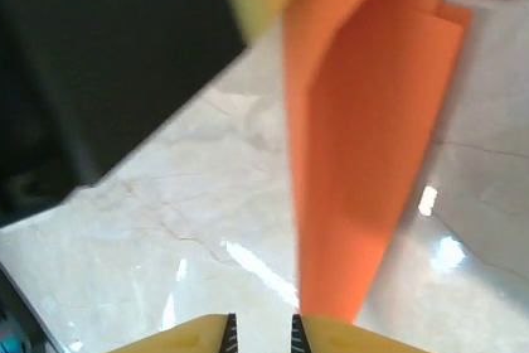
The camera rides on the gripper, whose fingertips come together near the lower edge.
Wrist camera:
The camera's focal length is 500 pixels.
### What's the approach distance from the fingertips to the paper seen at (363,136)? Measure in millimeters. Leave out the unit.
32

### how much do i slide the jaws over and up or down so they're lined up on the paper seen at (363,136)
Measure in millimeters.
22 right, 27 up

